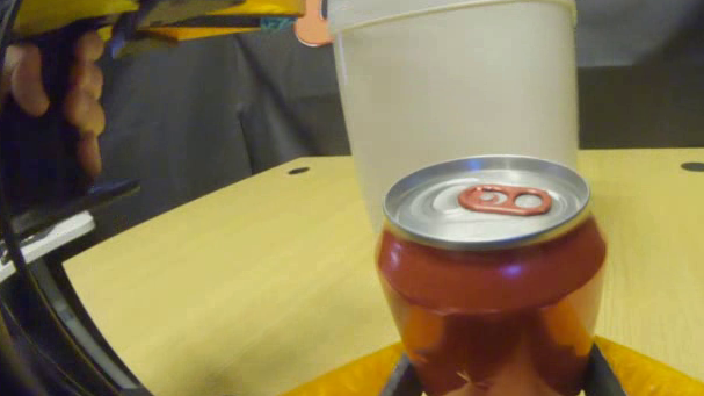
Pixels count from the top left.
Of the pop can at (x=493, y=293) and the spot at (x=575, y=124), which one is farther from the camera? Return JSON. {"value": "spot at (x=575, y=124)"}
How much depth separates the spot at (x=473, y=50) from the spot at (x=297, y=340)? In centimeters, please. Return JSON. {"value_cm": 6.5}
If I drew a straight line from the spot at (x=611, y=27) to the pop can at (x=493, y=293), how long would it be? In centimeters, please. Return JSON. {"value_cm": 69.0}
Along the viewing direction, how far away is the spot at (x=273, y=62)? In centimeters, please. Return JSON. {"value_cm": 108.1}
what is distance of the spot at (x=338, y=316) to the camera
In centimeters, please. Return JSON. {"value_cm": 30.8}
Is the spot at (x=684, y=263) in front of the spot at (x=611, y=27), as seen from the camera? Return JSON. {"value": true}
